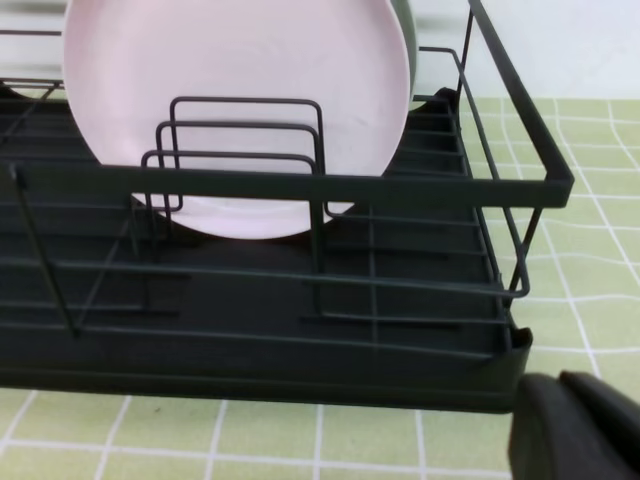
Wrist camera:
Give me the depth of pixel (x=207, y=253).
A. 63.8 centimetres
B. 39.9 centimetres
B.
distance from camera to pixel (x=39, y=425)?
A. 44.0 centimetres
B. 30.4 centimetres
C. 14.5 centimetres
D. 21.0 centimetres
B.
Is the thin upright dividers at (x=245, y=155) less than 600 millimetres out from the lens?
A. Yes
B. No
A.
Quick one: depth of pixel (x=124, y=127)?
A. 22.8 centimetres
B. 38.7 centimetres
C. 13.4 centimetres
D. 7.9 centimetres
B.
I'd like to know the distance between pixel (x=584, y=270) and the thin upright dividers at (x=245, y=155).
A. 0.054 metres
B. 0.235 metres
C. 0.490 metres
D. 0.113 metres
B.
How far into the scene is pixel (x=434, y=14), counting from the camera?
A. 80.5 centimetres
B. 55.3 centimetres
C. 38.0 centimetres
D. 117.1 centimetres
B.
